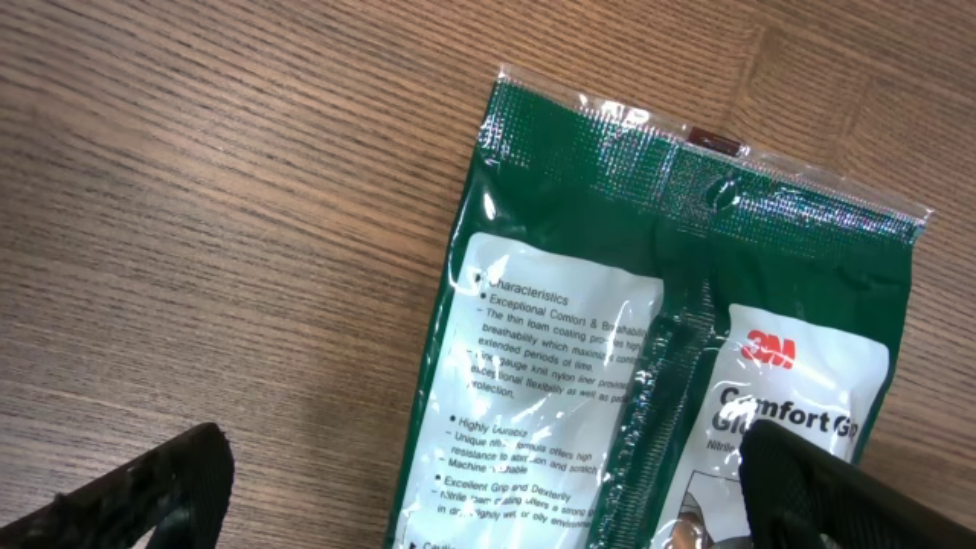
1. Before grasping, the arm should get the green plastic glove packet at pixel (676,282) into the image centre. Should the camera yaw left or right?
right
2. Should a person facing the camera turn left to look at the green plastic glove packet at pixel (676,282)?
yes
